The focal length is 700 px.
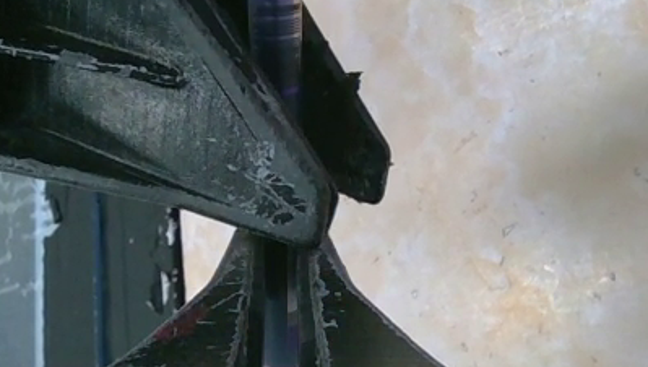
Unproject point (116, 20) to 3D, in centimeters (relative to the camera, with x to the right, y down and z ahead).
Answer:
(-3.7, -2.9, 12.3)

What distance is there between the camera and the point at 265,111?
118 millimetres

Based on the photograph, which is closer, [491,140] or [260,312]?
[260,312]

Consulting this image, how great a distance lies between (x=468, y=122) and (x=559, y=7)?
0.06 m

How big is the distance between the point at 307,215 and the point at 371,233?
7.20 inches

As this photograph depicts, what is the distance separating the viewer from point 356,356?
8.2 cm

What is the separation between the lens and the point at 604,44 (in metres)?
0.25

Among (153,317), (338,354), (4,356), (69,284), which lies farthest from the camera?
(4,356)

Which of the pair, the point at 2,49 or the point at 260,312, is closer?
the point at 260,312

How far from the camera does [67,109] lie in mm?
135

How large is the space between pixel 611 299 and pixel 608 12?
0.10m

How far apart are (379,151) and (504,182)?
0.14 meters

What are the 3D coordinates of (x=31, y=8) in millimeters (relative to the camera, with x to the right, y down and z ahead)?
(-56, -33, 130)

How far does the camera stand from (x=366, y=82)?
313mm

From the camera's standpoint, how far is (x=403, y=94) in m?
0.30

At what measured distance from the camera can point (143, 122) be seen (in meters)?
0.13

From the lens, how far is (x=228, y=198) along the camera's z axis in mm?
126

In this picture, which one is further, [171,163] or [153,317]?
[153,317]

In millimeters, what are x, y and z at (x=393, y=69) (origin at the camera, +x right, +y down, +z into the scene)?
(30, -50, 305)

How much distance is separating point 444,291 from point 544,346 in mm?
43

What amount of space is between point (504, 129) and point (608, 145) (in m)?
0.04

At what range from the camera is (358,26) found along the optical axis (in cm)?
32.0

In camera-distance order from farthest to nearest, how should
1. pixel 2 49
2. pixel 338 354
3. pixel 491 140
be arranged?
1. pixel 491 140
2. pixel 2 49
3. pixel 338 354
